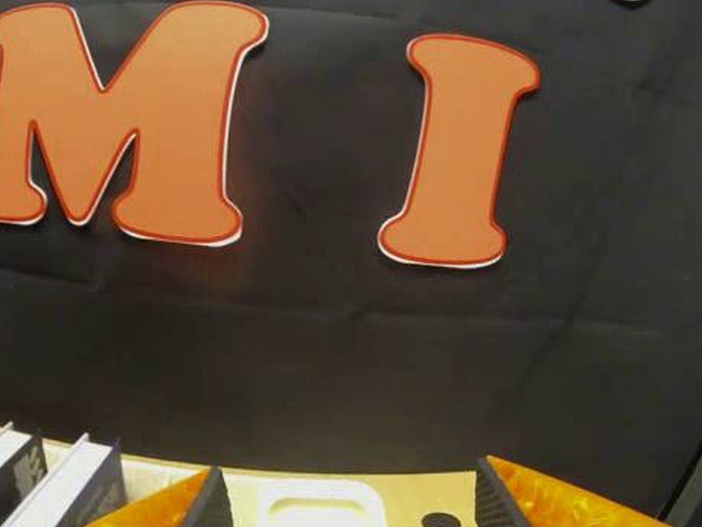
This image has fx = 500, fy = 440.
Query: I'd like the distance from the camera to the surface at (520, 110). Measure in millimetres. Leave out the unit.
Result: 524
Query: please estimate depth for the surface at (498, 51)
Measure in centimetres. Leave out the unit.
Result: 50.2
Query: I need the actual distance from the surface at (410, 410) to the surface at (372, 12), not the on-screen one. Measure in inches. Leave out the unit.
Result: 22.2
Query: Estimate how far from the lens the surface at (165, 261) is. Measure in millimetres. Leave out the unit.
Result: 527
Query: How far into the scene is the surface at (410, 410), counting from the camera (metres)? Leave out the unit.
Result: 0.628
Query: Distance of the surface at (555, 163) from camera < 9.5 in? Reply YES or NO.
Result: NO
